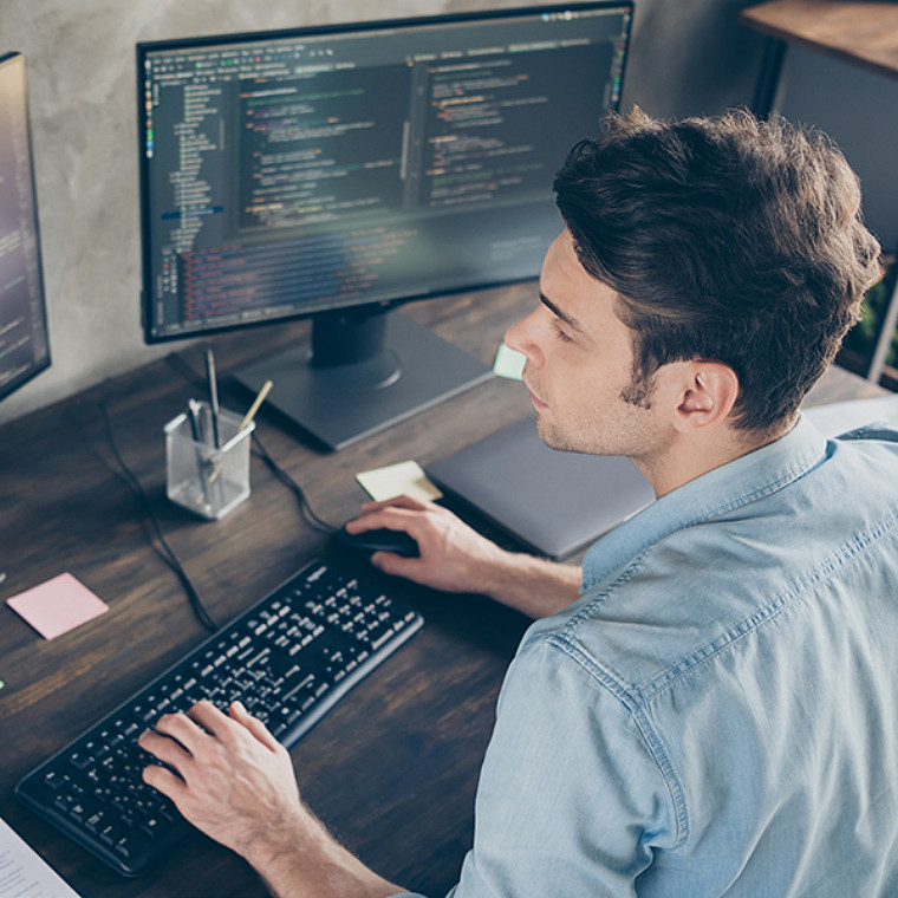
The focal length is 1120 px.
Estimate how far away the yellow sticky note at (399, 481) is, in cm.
146.0
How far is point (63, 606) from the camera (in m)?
1.242
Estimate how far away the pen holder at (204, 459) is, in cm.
139.7
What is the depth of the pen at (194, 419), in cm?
138.3
